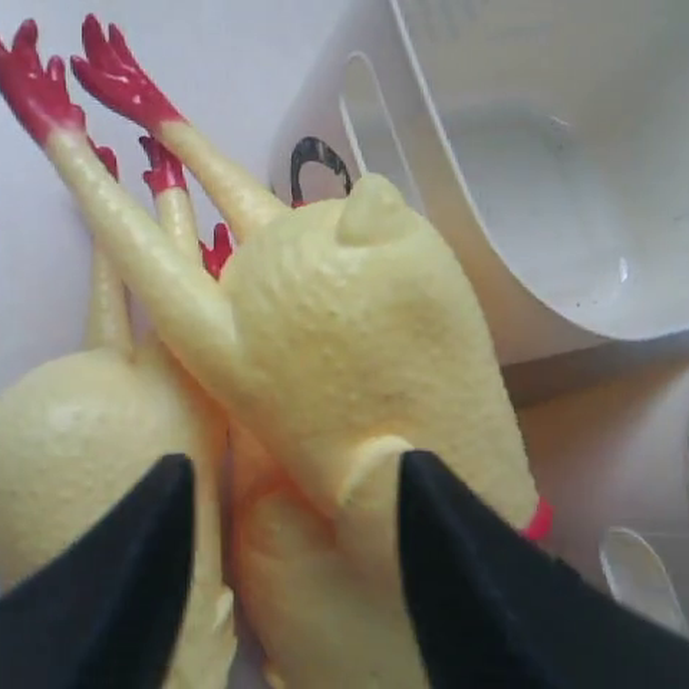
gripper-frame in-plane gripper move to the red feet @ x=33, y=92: 0.079m to the left, then 0.059m up
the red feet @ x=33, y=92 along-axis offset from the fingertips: 0.128m
